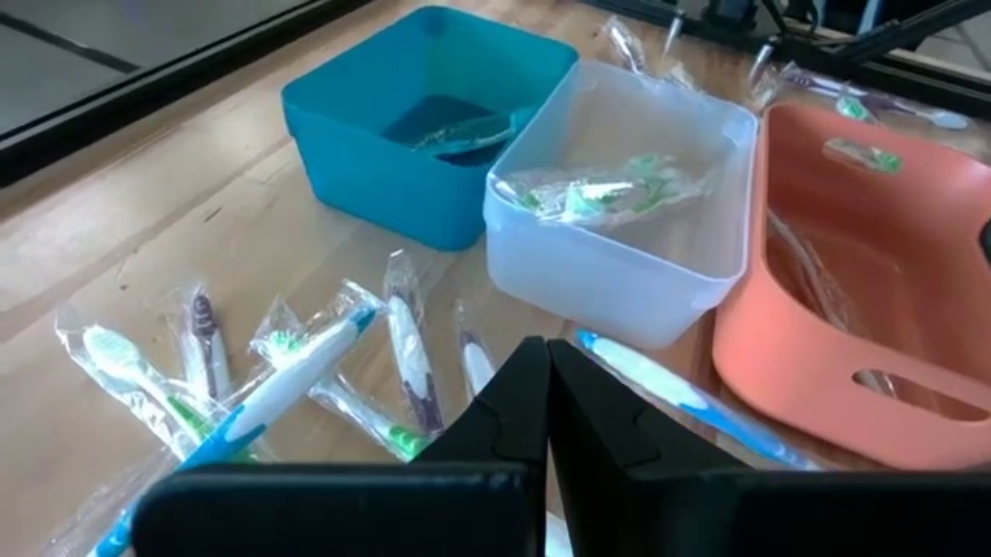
Please check if the fingers are aligned to the loose toothbrushes at (x=294, y=379) within 4 cm.
no

How far ahead, along the approach direction, is the loose toothbrushes at (x=294, y=379) from the gripper fingers?
6.9 cm

